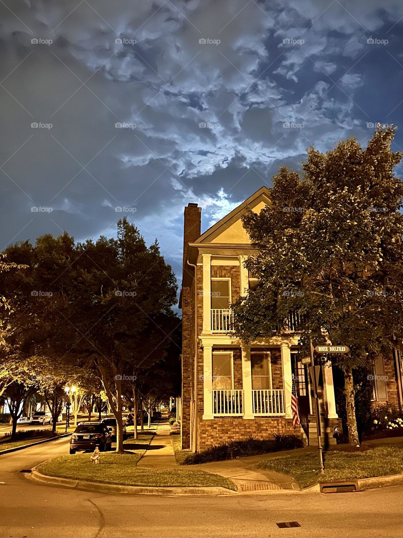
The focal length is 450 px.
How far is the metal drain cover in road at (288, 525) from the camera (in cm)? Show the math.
Edges: (276, 525), (299, 524)
Physical span ≈ 35.1 cm
Span in pixels = √((299 - 276)² + (525 - 524)²) = 23 px
Distance from the camera = focal length × physical span / span in pixels = 450 × 35.1 / 23 = 686.7 cm
